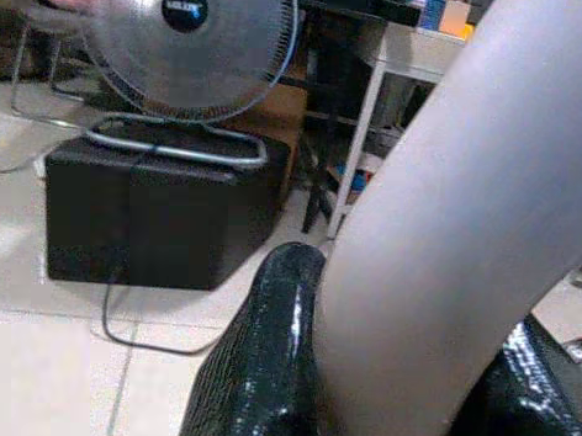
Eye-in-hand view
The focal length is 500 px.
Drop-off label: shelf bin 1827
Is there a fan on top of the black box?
Yes, a fan is standing on the black box.
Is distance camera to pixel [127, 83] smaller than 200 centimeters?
Yes.
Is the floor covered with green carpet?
No, the floor has pale tiles.
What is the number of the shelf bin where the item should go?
The item should go in shelf bin 1827.
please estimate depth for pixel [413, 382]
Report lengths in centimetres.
5.8
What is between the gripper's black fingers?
A smooth, pale, rounded object
